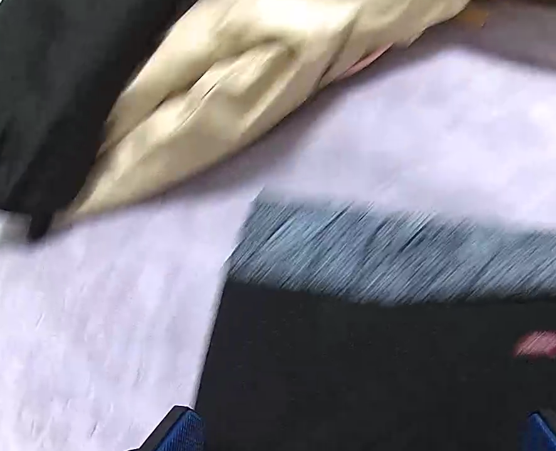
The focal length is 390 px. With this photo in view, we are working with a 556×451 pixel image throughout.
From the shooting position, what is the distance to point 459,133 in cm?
17.7

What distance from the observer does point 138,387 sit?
0.146 meters

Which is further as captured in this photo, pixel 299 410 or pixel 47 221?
pixel 47 221

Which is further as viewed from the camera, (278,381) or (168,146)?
(168,146)

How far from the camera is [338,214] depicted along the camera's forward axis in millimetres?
169

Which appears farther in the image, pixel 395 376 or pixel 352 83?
pixel 352 83

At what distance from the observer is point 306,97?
196 mm

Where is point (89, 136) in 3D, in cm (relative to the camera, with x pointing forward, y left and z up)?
(19.2, 10.4, 5.2)

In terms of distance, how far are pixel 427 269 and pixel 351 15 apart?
0.131 m

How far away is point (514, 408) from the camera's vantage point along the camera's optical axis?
0.107m

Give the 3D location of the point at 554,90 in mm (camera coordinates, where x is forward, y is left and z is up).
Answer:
(185, -161, 93)

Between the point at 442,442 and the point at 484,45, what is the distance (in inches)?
9.48

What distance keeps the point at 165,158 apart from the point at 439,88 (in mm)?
151

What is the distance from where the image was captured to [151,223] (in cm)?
19.1

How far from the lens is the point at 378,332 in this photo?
5.44 inches

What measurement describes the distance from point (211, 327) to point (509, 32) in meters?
0.276

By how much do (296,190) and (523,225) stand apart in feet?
0.341

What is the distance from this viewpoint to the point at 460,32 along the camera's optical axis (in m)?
0.226

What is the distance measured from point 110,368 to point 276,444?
0.083 metres

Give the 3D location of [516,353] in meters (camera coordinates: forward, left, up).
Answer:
(0.119, -0.088, -0.046)

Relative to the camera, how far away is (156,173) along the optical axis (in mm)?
194
